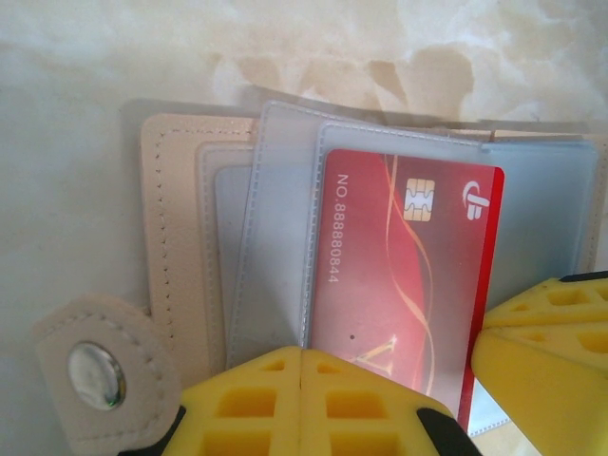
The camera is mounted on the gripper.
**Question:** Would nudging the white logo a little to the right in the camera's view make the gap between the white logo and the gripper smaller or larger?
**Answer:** larger

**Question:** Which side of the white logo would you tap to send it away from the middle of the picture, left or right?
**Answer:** left

